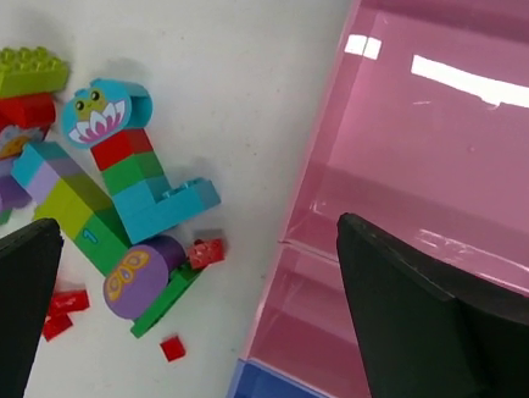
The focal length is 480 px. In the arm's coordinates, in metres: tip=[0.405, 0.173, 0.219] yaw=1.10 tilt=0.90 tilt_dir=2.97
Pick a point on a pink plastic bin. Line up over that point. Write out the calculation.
Pink plastic bin: at (457, 137)
Spot straight below the gripper: (308, 184)
Error right in the picture ~ 0.091 m
Error up in the picture ~ 0.030 m
Picture right, in the arm's axes = (cos(yaw), sin(yaw)) = (cos(1.10), sin(1.10)) = (0.454, 0.891)
Picture up, in the arm's axes = (-sin(yaw), cos(yaw)) = (-0.891, 0.454)
Move = error right * picture right + error up * picture up = 0.091 * (0.454, 0.891) + 0.030 * (-0.891, 0.454) = (0.015, 0.095) m
Goal = tip + move = (0.405, 0.173) + (0.015, 0.095) = (0.420, 0.268) m
Length of the move = sqrt(0.015**2 + 0.095**2) = 0.096 m
Lined up already (within 0.02 m)? 0.096 >= 0.02, so no
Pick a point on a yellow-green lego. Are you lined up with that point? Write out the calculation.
Yellow-green lego: at (10, 72)
Spot straight below the gripper: (308, 184)
Error right in the picture ~ -0.190 m
Error up in the picture ~ 0.080 m
Picture right, in the arm's axes = (cos(yaw), sin(yaw)) = (cos(1.10), sin(1.10)) = (0.454, 0.891)
Picture up, in the arm's axes = (-sin(yaw), cos(yaw)) = (-0.891, 0.454)
Move = error right * picture right + error up * picture up = -0.190 * (0.454, 0.891) + 0.080 * (-0.891, 0.454) = (-0.158, -0.133) m
Goal = tip + move = (0.405, 0.173) + (-0.158, -0.133) = (0.247, 0.040) m
Length of the move = sqrt((-0.158)**2 + (-0.133)**2) = 0.207 m
Lined up (within 0.02 m)? 0.207 >= 0.02, so no
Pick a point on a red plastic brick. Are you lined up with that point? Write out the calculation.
Red plastic brick: at (132, 142)
Spot straight below the gripper: (308, 184)
Error right in the picture ~ -0.120 m
Error up in the picture ~ 0.031 m
Picture right, in the arm's axes = (cos(yaw), sin(yaw)) = (cos(1.10), sin(1.10)) = (0.454, 0.891)
Picture up, in the arm's axes = (-sin(yaw), cos(yaw)) = (-0.891, 0.454)
Move = error right * picture right + error up * picture up = -0.120 * (0.454, 0.891) + 0.031 * (-0.891, 0.454) = (-0.082, -0.093) m
Goal = tip + move = (0.405, 0.173) + (-0.082, -0.093) = (0.323, 0.080) m
Length of the move = sqrt((-0.082)**2 + (-0.093)**2) = 0.124 m
Lined up (within 0.02 m)? 0.124 >= 0.02, so no
